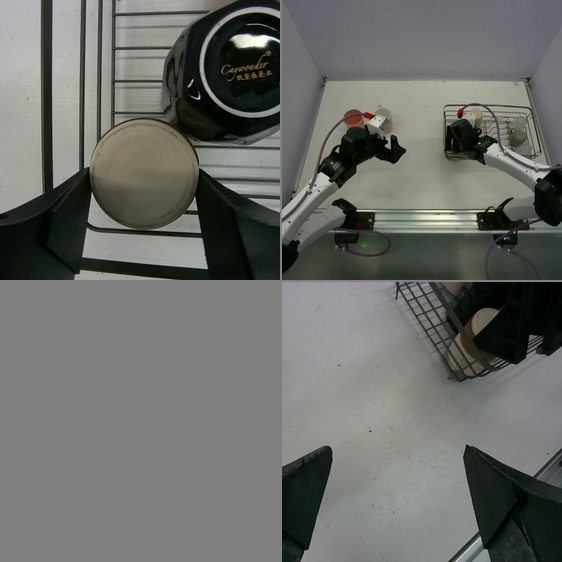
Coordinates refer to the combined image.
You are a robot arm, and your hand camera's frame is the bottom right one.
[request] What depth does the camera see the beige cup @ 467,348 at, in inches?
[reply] approximately 13.1 in
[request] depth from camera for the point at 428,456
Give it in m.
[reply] approximately 0.362 m
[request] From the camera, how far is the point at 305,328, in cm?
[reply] approximately 33.9 cm
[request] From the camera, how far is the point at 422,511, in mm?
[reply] approximately 340 mm
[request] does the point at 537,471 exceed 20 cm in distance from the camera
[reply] yes
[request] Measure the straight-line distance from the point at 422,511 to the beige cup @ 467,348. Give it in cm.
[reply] approximately 24.9 cm
